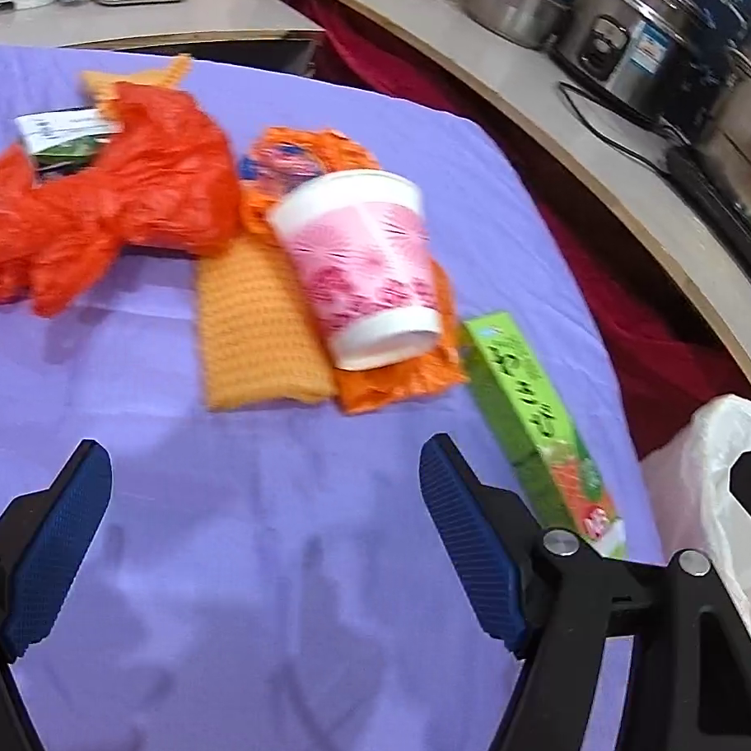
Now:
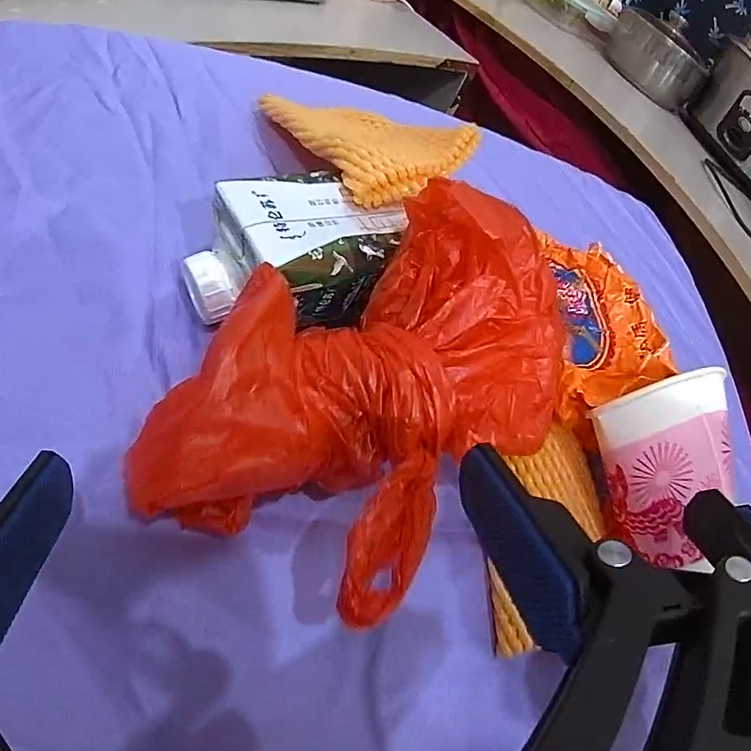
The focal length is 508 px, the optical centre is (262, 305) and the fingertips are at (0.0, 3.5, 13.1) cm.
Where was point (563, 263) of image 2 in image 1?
[291, 141]
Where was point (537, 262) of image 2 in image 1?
[189, 119]
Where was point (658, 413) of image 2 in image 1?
[308, 204]
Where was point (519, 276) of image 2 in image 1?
[169, 127]
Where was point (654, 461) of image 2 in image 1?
[309, 240]
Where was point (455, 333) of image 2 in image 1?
[127, 169]
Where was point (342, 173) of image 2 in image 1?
[98, 102]
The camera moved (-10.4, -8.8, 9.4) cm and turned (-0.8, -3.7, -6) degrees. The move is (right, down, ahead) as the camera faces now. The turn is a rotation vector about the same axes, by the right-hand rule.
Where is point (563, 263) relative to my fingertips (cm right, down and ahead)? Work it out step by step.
Same point in image 1: (291, 141)
Lens distortion: too large to triangulate
Depth by eye ≈ 23.1 cm
Right of the camera ≈ 15.7 cm
Down from the camera ≈ -2.2 cm
Offset = (right, down, depth) − fingertips = (15.7, -2.2, 23.1) − (0.0, 3.5, 13.1) = (15.7, -5.7, 10.0) cm
Would closing now pinch that exact spot? no
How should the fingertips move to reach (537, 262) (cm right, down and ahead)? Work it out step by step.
Same point in image 1: (189, 119)
Lens distortion: too large to triangulate
Depth by eye ≈ 15.5 cm
Right of the camera ≈ 9.4 cm
Down from the camera ≈ -1.5 cm
Offset = (right, down, depth) − fingertips = (9.4, -1.5, 15.5) − (0.0, 3.5, 13.1) = (9.4, -5.0, 2.4) cm
Would closing now pinch that exact spot? no
